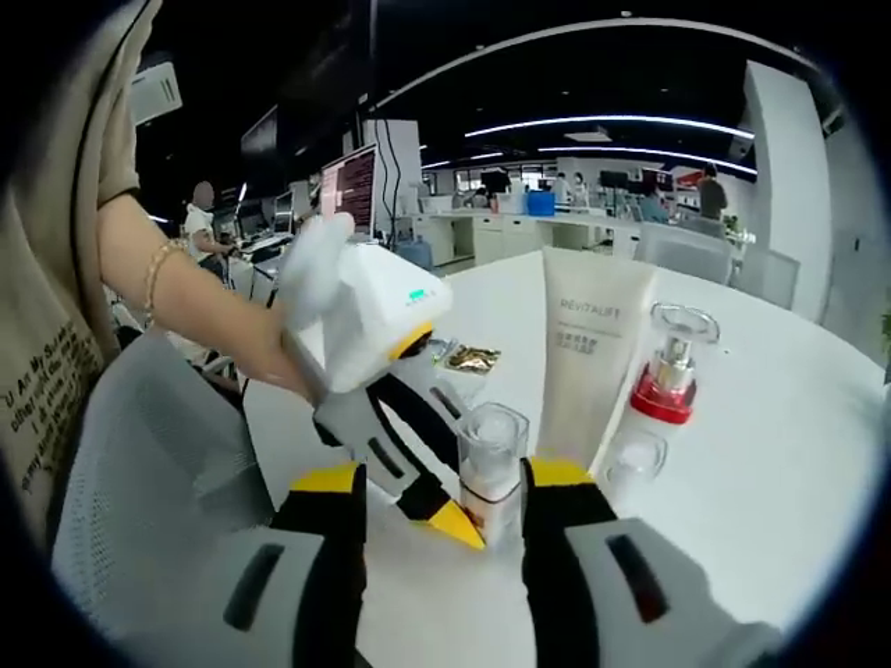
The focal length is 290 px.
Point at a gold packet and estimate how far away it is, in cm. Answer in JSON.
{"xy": [475, 361], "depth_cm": 40.0}
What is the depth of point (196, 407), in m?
0.243
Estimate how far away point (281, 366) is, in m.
0.143
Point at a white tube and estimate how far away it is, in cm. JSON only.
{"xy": [599, 298], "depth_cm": 13.0}
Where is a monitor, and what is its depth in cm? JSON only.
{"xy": [348, 180], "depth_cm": 66.5}
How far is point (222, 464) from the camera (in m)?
0.228
